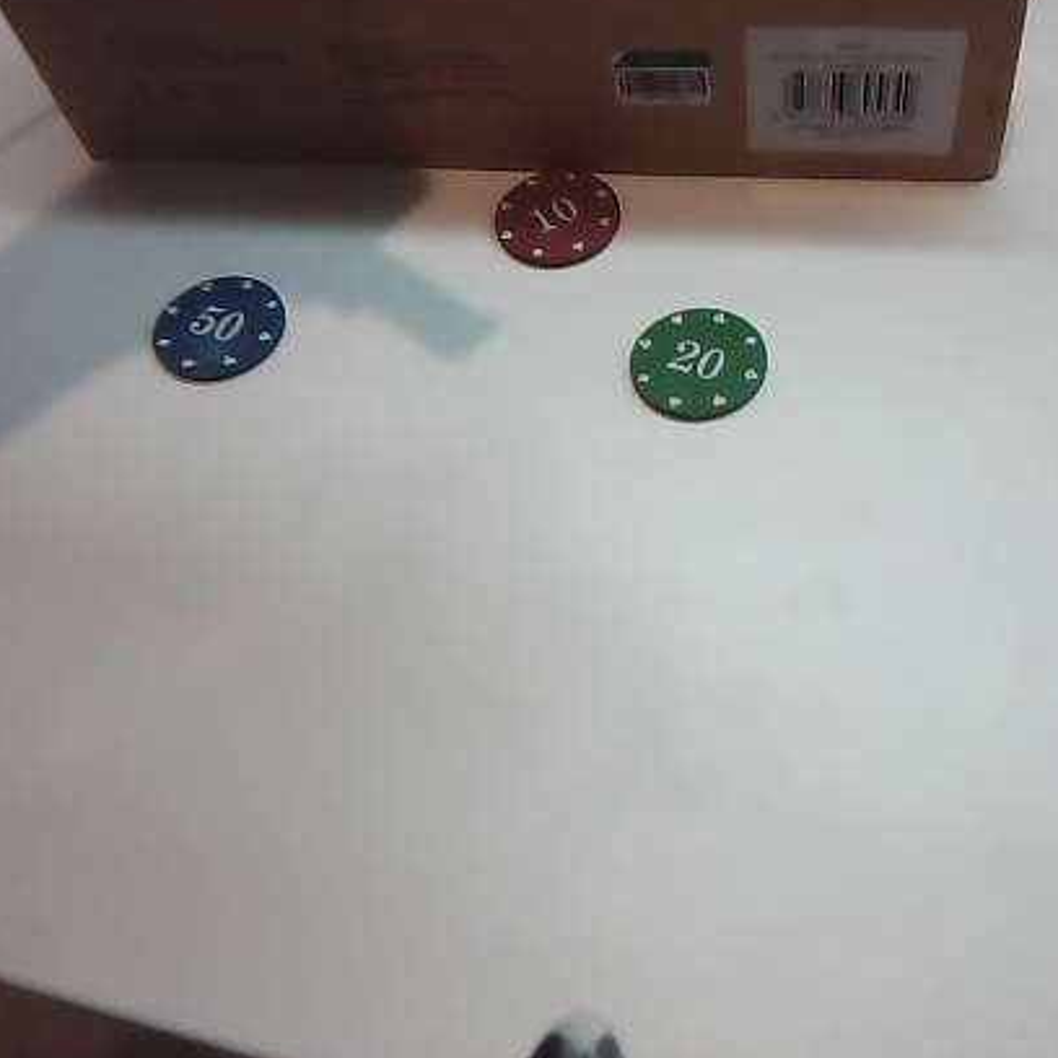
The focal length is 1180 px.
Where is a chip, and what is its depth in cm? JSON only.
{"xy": [558, 216], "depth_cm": 36.0}
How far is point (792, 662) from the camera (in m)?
0.283
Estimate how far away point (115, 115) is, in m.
0.373
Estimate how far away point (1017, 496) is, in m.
0.302
